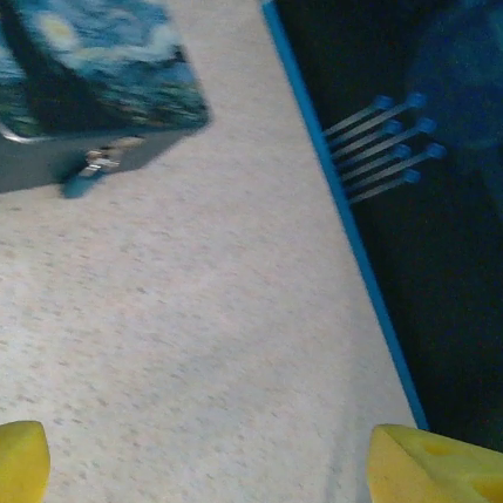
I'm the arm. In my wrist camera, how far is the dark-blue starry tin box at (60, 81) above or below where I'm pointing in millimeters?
57 up

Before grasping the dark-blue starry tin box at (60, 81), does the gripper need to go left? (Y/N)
Y

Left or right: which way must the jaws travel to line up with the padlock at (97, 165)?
left

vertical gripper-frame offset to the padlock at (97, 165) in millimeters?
5 up

